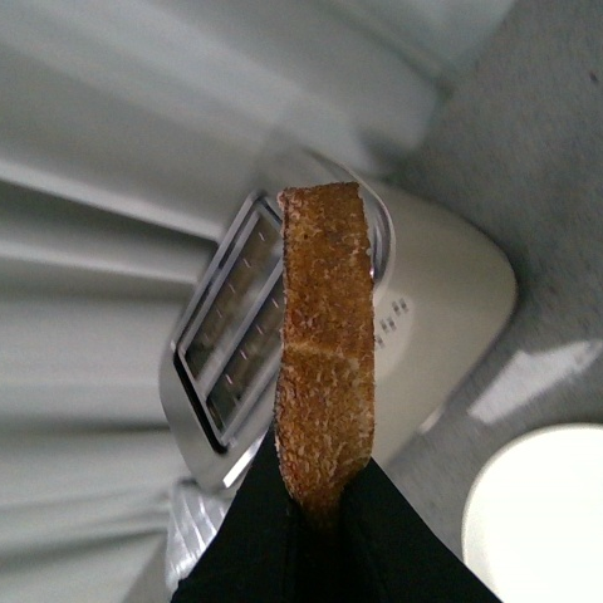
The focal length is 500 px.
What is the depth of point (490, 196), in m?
0.422
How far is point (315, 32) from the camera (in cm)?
40.3
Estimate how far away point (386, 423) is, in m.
0.385
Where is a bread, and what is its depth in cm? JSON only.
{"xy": [325, 386], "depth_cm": 7.7}
